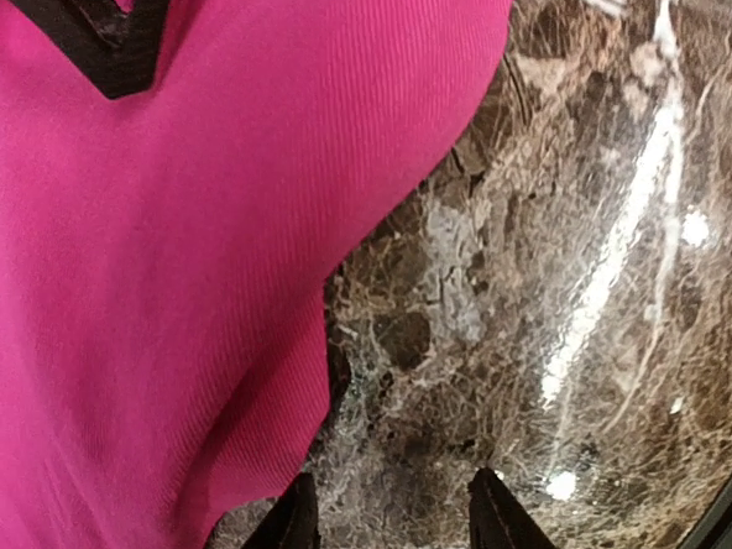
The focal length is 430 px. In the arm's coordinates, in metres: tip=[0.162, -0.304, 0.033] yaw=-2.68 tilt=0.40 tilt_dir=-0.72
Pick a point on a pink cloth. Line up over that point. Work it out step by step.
Pink cloth: pixel (309, 148)
Going straight down, the gripper lands at: (408, 442)
Gap right in the picture ≈ -0.019 m
Gap up in the picture ≈ 0.080 m
Picture right, in the arm's axes = (cos(yaw), sin(yaw)) = (cos(-2.68), sin(-2.68)) = (-0.895, -0.445)
Picture up, in the arm's axes = (-sin(yaw), cos(yaw)) = (0.445, -0.895)
Move = gap right · picture right + gap up · picture up = -0.019 · (-0.895, -0.445) + 0.080 · (0.445, -0.895) = (0.053, -0.063) m
New position = tip + move = (0.162, -0.304) + (0.053, -0.063) = (0.215, -0.367) m
Length of the move = √(0.053² + (-0.063)²) = 0.082 m
Lined up before moving (within 0.02 m)? 0.082 ≥ 0.02, so no
